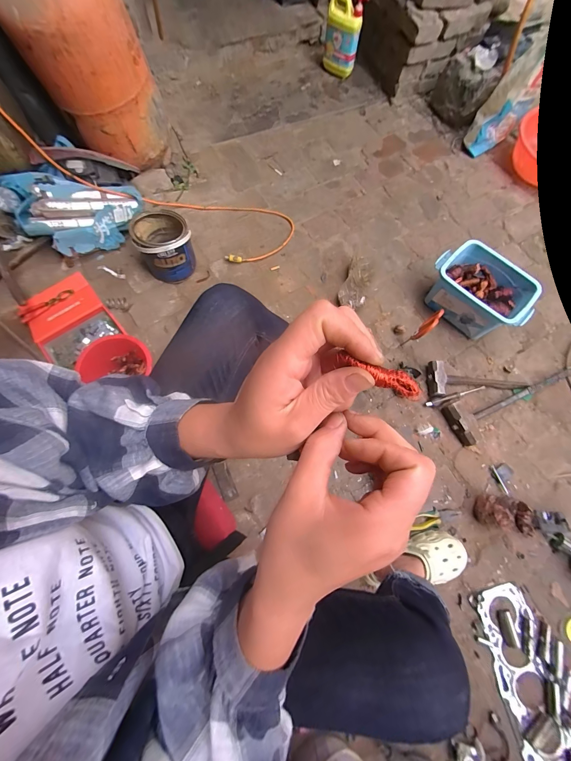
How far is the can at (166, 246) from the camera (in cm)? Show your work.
Opposite edges: (163, 209), (163, 282)
Real size parallel to the image plane: about 23.0 cm
Size in pixels = 282 - 209 = 73 px
Focal length: about 290 px
Depth = focal length * real size / size in pixels = 290 * 23.0 / 73 = 91.4 cm
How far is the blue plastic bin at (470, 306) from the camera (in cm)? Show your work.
Opposite edges: (435, 262), (525, 324)
Real size parallel to the image plane: about 33.3 cm
Size in pixels = sqrt((525 - 435)^2 + (324 - 262)^2) = 109 px
Depth = focal length * real size / size in pixels = 290 * 33.3 / 109 = 88.6 cm
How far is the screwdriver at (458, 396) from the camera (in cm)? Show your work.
Opposite edges: (425, 406), (486, 387)
Real size parallel to the image plane: about 18.8 cm
Size in pixels = sqrt((486 - 425)^2 + (406 - 387)^2) = 64 px
Depth = focal length * real size / size in pixels = 290 * 18.8 / 64 = 85.2 cm
